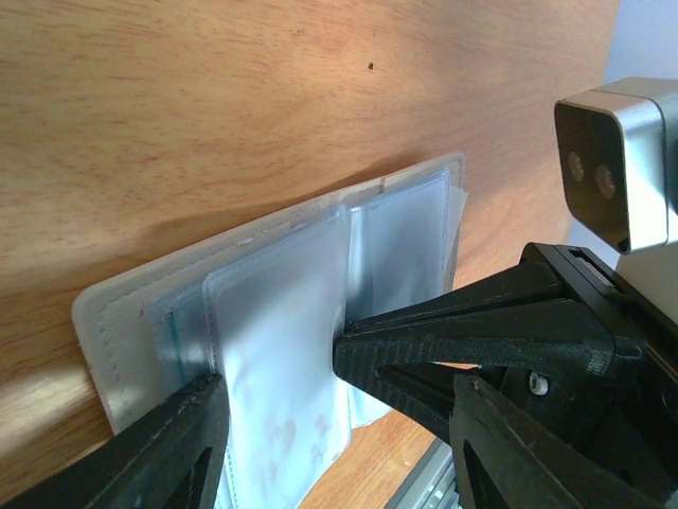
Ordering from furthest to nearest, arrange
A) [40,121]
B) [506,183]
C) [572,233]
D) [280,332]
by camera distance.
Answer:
[572,233]
[506,183]
[280,332]
[40,121]

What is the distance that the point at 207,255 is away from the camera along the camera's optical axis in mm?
97

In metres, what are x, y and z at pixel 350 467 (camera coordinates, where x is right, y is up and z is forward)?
(0.007, -0.099, 0.189)

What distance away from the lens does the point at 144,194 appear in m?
0.084

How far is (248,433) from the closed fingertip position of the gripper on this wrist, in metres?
0.033

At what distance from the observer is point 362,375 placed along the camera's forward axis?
141 mm

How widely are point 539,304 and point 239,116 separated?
0.342ft

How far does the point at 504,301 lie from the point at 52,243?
4.92 inches

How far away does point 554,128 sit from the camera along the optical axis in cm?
35.8

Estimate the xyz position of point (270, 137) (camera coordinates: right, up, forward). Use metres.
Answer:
(-0.017, 0.030, 0.108)

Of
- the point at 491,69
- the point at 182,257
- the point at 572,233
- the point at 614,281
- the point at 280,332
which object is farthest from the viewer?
the point at 572,233

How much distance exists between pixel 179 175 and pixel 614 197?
0.370 feet

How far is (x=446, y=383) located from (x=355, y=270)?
0.054 metres

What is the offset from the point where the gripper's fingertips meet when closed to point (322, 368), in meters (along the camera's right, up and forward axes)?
(-0.005, -0.005, 0.043)

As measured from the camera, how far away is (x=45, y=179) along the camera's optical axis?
0.229 ft

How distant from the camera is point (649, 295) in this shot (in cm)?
13.4

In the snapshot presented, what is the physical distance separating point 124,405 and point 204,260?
0.114ft

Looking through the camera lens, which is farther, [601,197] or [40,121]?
[601,197]

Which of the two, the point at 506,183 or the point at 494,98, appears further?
the point at 506,183

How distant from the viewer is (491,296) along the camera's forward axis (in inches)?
5.47

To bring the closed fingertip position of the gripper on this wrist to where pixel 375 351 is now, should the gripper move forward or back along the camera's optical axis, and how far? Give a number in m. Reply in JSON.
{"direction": "forward", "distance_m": 0.040}

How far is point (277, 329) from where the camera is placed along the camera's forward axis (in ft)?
0.374

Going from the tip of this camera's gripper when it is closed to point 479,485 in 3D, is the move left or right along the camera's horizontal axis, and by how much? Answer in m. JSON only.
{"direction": "right", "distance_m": 0.028}

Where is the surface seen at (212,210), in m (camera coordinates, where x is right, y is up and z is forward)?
(-0.029, 0.010, 0.098)

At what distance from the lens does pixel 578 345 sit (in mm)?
111

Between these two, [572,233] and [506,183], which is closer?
[506,183]

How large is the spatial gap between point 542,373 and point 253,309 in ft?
0.273
